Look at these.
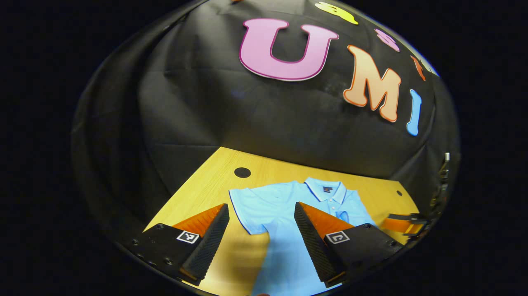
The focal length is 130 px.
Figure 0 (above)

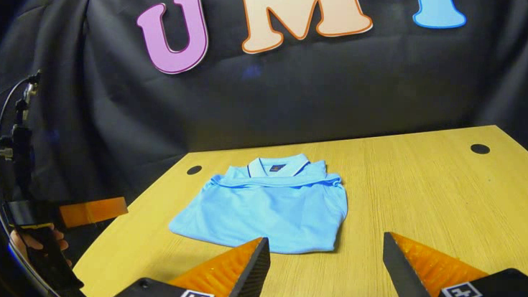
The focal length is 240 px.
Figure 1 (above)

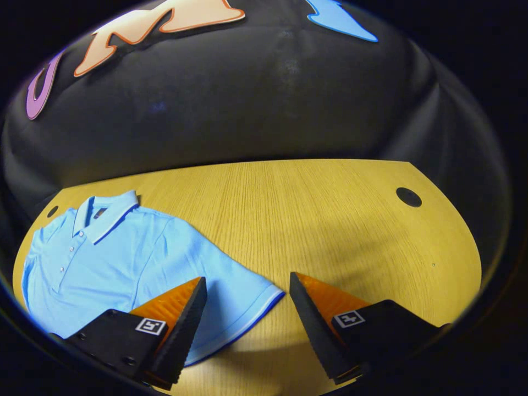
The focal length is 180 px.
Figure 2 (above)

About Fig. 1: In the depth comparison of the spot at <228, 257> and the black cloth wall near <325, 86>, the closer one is the spot at <228, 257>.
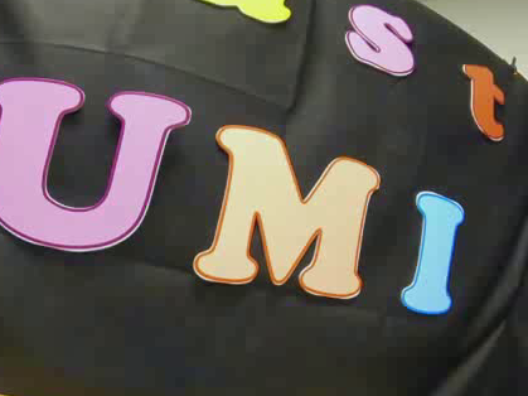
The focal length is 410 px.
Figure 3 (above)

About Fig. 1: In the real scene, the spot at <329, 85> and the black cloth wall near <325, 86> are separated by 10mm, point to point.
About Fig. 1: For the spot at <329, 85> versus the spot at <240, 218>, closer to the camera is the spot at <240, 218>.
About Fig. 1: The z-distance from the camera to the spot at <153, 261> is 378mm.
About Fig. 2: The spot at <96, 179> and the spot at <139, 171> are 158mm apart.
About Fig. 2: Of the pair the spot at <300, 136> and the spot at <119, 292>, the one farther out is the spot at <300, 136>.
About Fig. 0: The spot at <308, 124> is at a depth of 414mm.
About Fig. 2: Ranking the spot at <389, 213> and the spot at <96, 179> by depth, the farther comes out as the spot at <96, 179>.
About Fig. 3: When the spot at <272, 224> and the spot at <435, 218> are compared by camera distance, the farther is the spot at <435, 218>.
